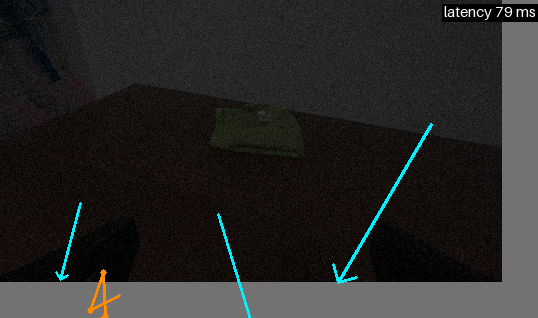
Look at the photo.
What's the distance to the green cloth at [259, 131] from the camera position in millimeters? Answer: 470 mm
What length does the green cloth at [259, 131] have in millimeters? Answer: 163 mm
